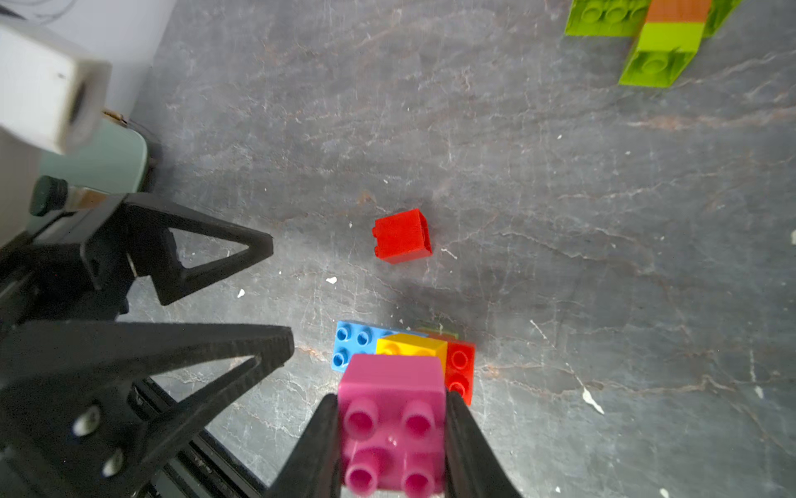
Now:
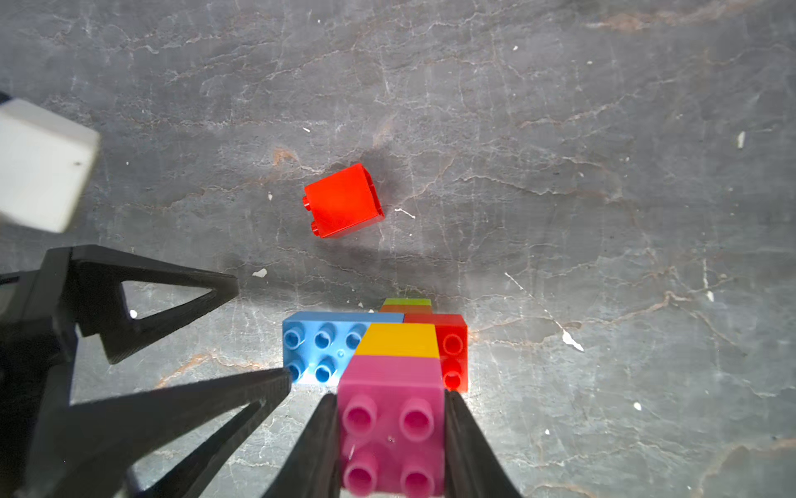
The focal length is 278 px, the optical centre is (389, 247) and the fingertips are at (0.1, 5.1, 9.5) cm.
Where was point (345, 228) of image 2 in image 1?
[398, 256]
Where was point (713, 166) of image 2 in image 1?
[761, 257]
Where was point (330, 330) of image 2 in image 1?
[368, 333]
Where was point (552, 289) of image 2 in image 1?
[575, 345]
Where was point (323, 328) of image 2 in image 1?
[364, 331]
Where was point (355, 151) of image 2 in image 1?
[417, 200]
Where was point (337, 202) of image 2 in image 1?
[396, 234]
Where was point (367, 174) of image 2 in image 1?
[423, 217]
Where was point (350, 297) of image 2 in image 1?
[394, 313]
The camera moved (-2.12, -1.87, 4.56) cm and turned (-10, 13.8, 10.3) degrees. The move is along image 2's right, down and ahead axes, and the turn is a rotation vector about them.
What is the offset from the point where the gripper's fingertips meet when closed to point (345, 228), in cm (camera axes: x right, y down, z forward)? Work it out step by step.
In image 1: (398, 256)
Lens distortion: small, but non-square pixels can throw off triangulation
Depth by eye ≈ 16.9 cm
Right of the camera = (x - centre x) * depth / focal length = (345 - 389) * 16.9 / 278 = -2.7 cm
Down from the camera = (y - centre y) * depth / focal length = (228 - 247) * 16.9 / 278 = -1.2 cm
Offset = (right, down, depth) - fingertips = (-2.7, -1.2, 16.9) - (0.1, 5.1, 9.5) = (-2.8, -6.3, 7.4) cm
Is that point where the fingertips would close? no
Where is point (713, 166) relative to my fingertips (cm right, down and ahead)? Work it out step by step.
In image 1: (761, 257)
Lens distortion: small
Without the rotation = (761, 257) rotated by (10, -13.8, -10.3) degrees = (617, 163)
Shift in x = 617 - 713 = -96 px
Pixels from centre = 617 - 389 = 228 px
Depth = (focal length * move right - pixels from centre * move ahead) / shift = (278 * (-2.12) - 228 * 4.56) / (-96) = (-589.36 - 1039.68) / (-96) = -1629.04 / (-96) = 17.0 cm
Right of the camera ≈ 19.8 cm
Down from the camera ≈ -4.7 cm
Offset = (right, down, depth) - fingertips = (19.8, -4.7, 17.0) - (0.1, 5.1, 9.5) = (19.7, -9.8, 7.5) cm
Is that point where the fingertips would close? no
